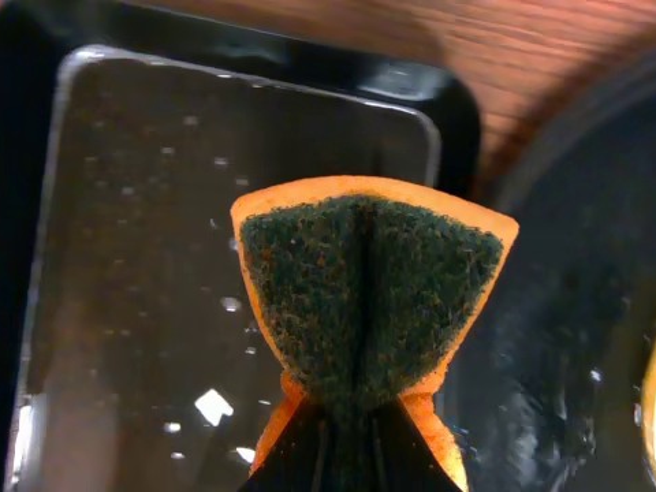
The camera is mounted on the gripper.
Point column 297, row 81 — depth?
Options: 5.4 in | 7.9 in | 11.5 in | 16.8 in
7.9 in
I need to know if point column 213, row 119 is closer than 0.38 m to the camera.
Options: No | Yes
Yes
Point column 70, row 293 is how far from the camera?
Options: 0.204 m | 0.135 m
0.204 m
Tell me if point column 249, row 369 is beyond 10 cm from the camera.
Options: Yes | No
Yes
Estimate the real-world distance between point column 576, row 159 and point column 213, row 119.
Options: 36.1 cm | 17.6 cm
17.6 cm
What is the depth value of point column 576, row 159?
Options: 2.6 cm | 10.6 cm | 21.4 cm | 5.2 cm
21.4 cm
